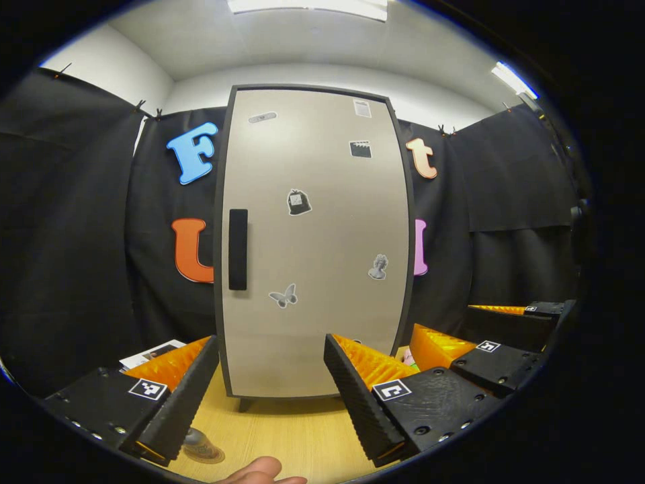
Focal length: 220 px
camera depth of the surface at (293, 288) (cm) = 35.3
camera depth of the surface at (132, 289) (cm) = 63.8
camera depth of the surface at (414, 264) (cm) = 40.9
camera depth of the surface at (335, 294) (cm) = 37.2
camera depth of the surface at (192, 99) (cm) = 77.1
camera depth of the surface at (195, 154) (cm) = 76.2
